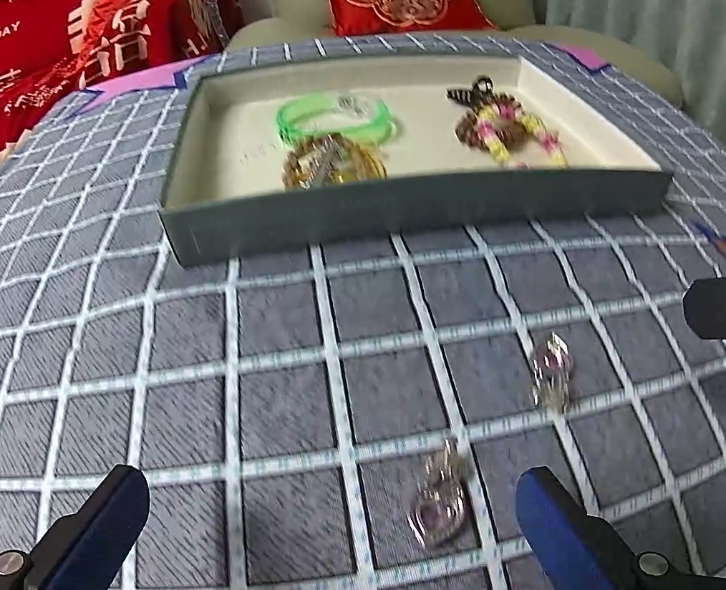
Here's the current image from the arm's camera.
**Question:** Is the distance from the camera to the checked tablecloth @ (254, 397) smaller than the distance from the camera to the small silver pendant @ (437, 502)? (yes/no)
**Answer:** no

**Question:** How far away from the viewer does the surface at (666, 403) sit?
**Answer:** 14.9 cm

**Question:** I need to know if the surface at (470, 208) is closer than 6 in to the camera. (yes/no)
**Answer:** no

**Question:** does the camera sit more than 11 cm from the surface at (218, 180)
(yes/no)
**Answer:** yes

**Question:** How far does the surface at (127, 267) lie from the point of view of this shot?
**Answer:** 20.4 cm

